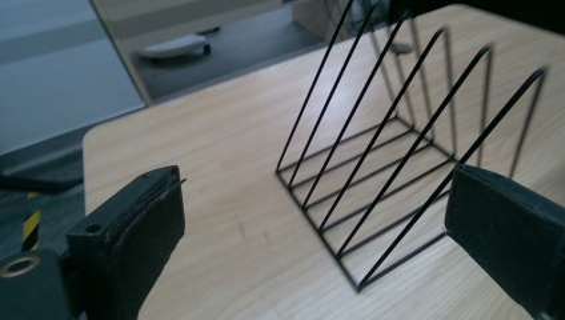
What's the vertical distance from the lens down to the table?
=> It's 0.267 metres up.
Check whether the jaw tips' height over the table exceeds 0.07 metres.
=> Yes
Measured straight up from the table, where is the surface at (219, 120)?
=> It's 0.000 metres up.
